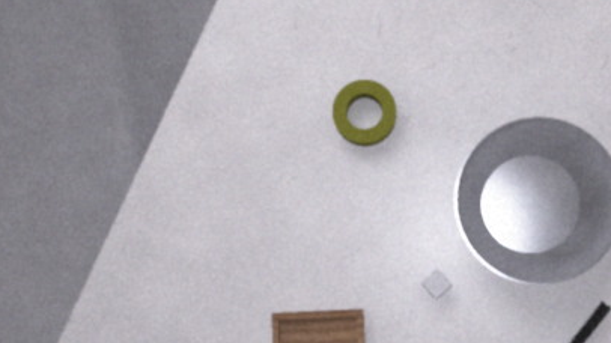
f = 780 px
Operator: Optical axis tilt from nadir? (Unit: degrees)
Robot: ~9°
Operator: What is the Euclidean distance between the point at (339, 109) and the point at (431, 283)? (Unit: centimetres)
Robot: ~17.4 cm
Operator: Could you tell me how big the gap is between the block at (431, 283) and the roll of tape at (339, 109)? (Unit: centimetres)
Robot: ~12.5 cm
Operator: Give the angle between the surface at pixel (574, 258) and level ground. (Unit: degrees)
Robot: ~54°
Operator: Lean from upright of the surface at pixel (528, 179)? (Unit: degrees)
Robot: ~90°
